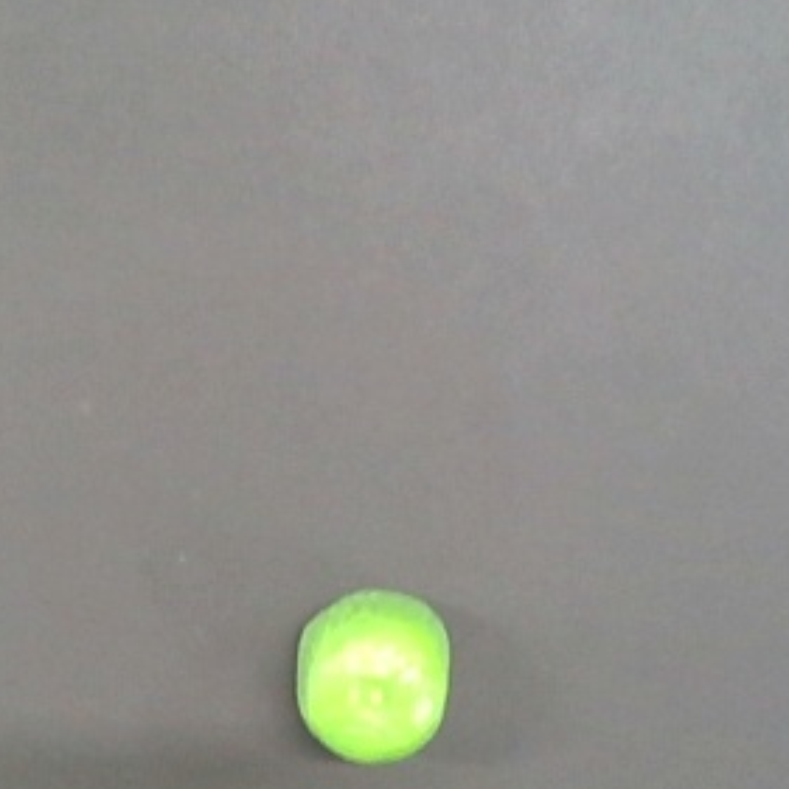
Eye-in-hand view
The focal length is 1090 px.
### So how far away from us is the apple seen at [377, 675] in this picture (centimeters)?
45.9 cm.

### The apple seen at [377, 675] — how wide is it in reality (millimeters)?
67 mm.

